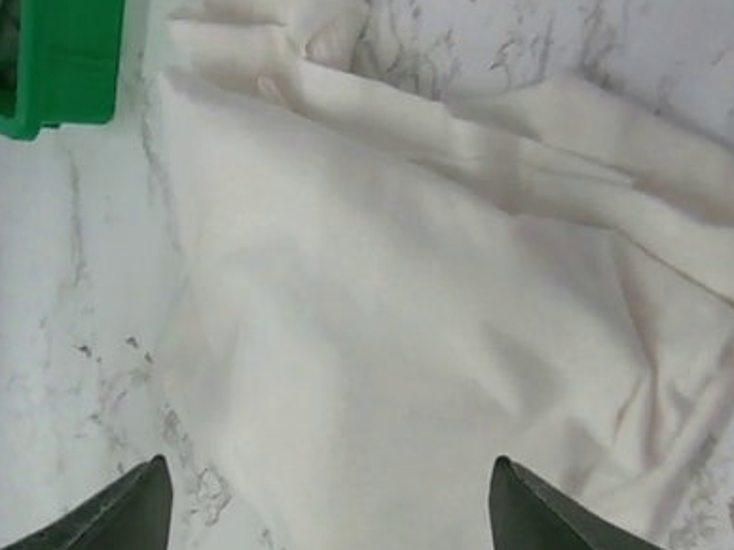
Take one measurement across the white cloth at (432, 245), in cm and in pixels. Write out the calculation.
Physical size ~ 20.5 cm
Opposite edges: (271, 527), (522, 89)
Size in pixels = sqrt((522 - 271)**2 + (527 - 89)**2) = 505 px
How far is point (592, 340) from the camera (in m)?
0.229
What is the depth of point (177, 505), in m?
0.454
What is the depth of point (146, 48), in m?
0.419
